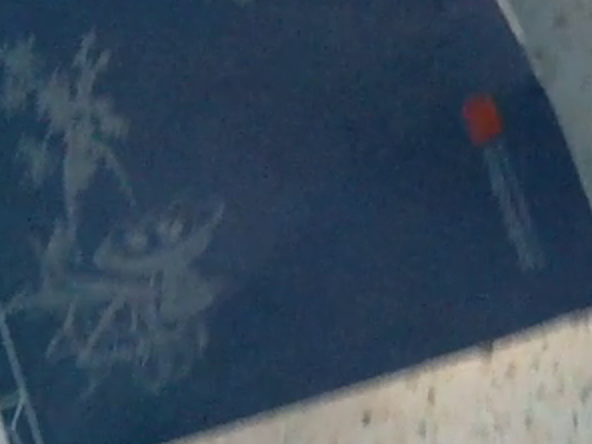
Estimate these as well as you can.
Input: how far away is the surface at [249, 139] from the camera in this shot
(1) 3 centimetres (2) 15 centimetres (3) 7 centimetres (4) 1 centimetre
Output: 2
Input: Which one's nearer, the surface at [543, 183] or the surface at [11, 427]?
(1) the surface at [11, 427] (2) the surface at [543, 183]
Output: 2
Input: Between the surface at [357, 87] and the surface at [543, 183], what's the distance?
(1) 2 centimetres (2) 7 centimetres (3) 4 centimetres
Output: 3
